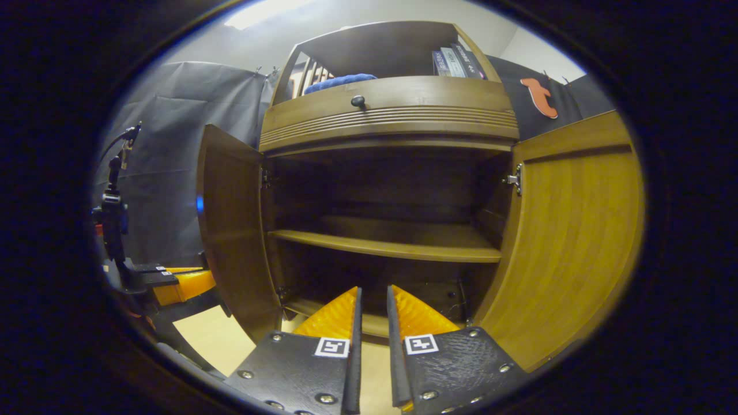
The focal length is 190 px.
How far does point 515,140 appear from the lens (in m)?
0.21

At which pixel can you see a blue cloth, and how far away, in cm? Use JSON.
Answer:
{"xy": [340, 82], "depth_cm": 32.2}

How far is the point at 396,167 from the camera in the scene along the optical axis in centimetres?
60.9

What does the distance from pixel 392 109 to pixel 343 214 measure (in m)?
0.46

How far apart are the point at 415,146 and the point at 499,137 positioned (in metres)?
0.14

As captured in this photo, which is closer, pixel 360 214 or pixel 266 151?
pixel 266 151

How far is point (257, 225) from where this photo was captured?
357 millimetres

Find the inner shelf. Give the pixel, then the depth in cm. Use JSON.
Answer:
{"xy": [386, 244], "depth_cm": 35.2}

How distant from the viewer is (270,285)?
1.233 feet

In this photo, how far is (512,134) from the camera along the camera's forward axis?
204 millimetres

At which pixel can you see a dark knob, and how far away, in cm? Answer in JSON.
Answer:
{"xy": [358, 101], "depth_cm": 27.0}

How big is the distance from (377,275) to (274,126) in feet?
2.26

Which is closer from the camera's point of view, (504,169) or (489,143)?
(489,143)

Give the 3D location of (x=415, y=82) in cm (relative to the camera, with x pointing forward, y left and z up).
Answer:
(24.8, -8.5, 26.8)

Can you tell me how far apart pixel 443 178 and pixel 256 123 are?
1.01 m

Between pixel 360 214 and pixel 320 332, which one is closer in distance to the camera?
pixel 320 332

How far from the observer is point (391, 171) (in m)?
0.62

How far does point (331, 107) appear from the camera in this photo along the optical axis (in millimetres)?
305

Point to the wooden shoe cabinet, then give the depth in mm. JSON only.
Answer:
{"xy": [392, 115], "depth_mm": 269}

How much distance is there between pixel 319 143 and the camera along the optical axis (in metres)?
0.33

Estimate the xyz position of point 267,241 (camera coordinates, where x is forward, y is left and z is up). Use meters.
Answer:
(0.389, 0.246, -0.079)
